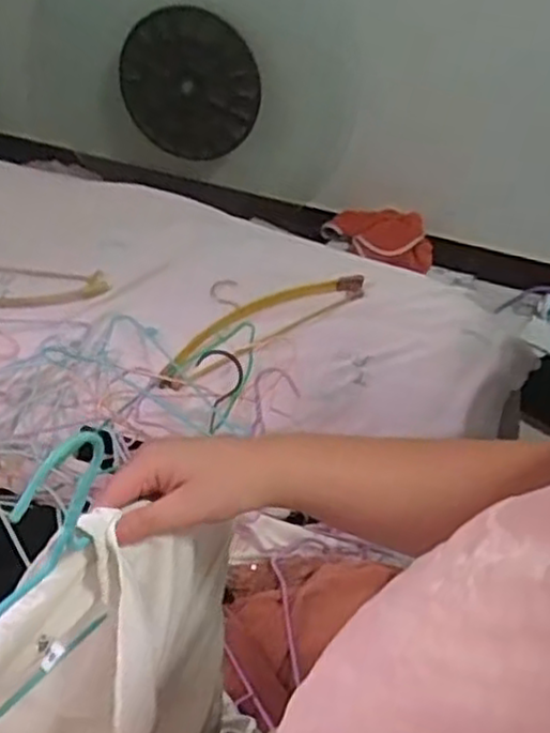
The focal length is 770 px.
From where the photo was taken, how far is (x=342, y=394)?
3.651ft

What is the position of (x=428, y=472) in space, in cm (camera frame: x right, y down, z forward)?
(8.6, 6.1, 44.6)

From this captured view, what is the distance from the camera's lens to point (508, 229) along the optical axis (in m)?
1.74

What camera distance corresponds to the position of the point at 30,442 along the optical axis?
3.053 ft

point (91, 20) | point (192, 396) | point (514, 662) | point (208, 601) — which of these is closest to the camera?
point (514, 662)

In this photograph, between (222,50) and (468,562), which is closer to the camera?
(468,562)

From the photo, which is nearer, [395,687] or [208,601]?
[395,687]

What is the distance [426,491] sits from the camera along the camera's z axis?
0.44m

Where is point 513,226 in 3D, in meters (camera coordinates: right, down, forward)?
(0.497, -0.291, 1.735)

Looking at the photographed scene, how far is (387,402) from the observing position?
1.12 m

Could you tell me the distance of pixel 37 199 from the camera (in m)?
1.20

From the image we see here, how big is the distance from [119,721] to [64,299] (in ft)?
2.75

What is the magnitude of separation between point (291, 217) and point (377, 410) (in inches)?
30.68

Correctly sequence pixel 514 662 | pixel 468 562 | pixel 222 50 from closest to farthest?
pixel 514 662
pixel 468 562
pixel 222 50

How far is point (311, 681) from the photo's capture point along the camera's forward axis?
276mm

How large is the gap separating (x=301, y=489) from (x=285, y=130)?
1.39 metres

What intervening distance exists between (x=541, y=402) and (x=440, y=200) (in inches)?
18.71

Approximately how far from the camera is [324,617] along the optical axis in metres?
0.80

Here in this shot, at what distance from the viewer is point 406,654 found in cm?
25.5

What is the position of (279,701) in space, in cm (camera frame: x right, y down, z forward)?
(0.5, 33.5, 74.4)

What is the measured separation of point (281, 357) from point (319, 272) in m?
0.21

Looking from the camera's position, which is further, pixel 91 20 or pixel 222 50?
pixel 91 20

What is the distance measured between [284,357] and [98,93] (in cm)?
116.4
